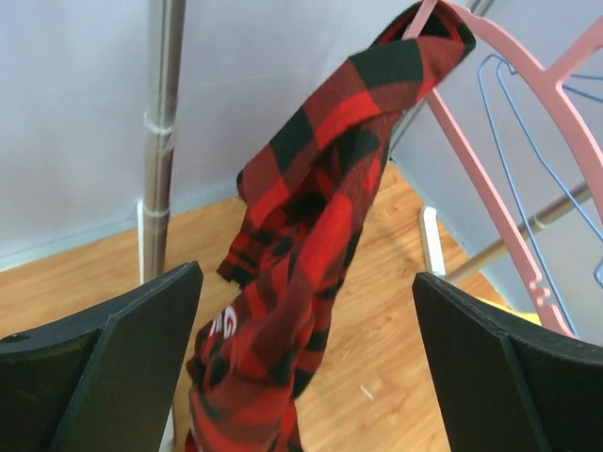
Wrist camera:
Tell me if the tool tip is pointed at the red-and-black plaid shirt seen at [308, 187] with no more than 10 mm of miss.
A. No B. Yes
A.
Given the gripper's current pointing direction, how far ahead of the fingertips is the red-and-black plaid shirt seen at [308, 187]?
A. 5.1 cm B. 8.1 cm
B.
